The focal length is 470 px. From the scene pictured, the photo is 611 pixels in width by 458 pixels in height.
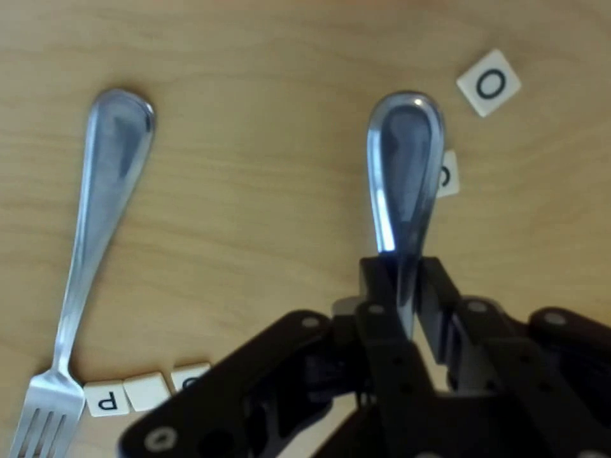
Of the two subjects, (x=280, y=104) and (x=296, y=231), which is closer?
(x=280, y=104)

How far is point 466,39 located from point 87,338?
21.2cm

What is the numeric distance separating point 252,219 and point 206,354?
0.075 m

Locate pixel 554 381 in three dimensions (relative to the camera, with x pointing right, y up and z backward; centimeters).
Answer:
(5.2, -3.2, -9.6)

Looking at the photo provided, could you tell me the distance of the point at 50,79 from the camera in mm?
180

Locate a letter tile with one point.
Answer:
[449,175]

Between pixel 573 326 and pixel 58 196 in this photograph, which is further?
pixel 58 196

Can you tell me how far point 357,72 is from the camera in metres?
0.182

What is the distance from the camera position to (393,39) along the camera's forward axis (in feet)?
0.583

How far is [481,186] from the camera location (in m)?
0.200

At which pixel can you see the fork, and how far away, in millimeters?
[80, 255], 205 millimeters

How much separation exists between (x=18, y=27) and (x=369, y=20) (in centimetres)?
12.8

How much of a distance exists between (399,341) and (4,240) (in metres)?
0.179

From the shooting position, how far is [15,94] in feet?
0.597

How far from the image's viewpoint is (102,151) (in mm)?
189

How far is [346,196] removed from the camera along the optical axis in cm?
20.0

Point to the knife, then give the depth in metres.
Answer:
(407, 165), 0.157 metres

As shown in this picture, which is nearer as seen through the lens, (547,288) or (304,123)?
(304,123)

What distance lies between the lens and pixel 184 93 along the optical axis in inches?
7.22

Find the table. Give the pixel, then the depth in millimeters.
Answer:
[251,209], 202 millimeters

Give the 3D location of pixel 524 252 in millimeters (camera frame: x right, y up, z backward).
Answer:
(101, -11, -213)
